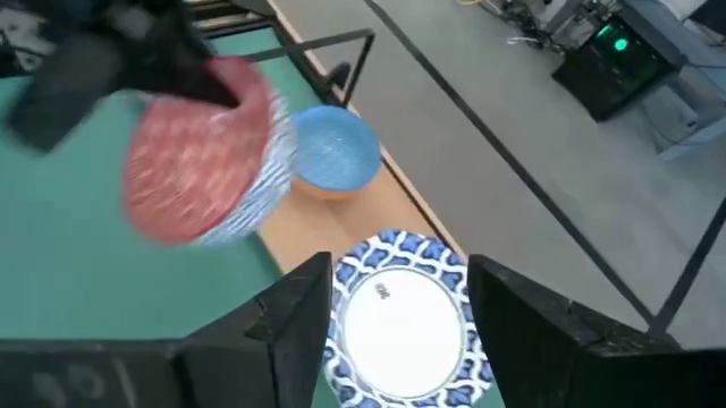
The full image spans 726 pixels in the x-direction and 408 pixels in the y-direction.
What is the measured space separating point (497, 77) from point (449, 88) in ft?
1.179

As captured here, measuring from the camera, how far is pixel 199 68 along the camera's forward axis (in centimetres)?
22.2

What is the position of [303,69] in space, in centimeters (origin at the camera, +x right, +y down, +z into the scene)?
(-10.0, -21.4, 58.0)

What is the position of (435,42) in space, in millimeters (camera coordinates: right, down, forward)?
(369, -898, 2025)

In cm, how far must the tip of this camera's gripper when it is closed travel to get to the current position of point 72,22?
16.9

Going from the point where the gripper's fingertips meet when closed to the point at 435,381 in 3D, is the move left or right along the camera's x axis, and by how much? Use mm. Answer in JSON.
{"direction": "right", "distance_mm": 55}

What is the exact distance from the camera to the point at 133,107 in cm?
46.5

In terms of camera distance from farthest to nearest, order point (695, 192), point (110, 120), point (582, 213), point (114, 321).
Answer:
point (695, 192)
point (582, 213)
point (110, 120)
point (114, 321)

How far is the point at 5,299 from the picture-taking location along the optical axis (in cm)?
34.6

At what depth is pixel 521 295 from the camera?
76mm

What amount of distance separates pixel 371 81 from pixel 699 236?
6.689 ft

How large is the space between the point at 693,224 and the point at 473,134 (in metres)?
1.460

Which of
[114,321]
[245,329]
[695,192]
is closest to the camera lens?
[245,329]

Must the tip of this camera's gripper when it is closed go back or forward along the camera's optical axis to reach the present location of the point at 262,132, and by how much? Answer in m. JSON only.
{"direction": "forward", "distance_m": 0.126}

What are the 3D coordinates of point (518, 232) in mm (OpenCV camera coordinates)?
(672, 117, 1645)

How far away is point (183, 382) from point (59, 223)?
0.465 meters

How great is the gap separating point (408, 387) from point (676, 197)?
8.369ft

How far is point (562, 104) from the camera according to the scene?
217.4 cm

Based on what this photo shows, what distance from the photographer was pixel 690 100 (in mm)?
2205

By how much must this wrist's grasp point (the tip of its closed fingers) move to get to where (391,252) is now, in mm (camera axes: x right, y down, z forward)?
(15, 29, 280)

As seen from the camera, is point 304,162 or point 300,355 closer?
point 300,355

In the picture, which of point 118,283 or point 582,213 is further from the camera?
point 582,213

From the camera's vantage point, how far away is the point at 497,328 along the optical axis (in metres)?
0.085

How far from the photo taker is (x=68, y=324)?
0.356 meters

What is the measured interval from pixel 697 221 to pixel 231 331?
111.88 inches

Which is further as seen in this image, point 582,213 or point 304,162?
point 582,213

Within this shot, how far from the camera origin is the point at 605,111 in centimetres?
224.2
